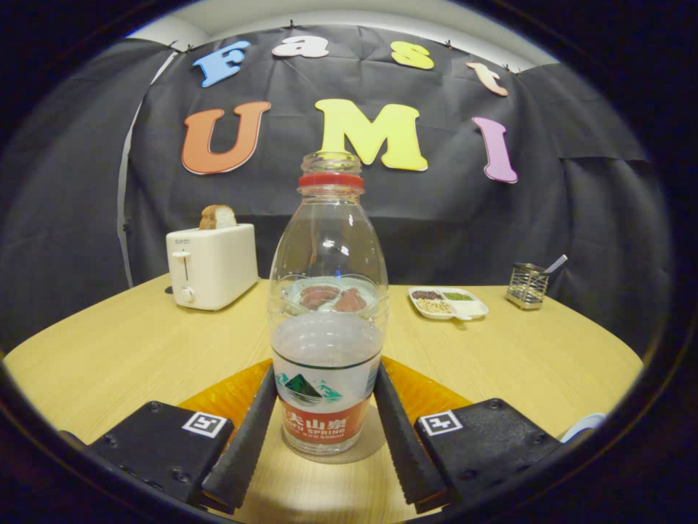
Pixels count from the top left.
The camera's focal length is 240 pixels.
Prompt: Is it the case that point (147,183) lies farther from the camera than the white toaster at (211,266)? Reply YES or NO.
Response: YES.

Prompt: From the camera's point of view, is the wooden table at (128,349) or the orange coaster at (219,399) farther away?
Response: The wooden table.

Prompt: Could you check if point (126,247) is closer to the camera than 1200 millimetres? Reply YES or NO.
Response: YES.

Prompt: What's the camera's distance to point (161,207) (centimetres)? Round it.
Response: 58 centimetres.

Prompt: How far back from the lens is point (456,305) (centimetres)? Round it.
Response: 43 centimetres.

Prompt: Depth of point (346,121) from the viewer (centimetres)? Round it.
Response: 61 centimetres.

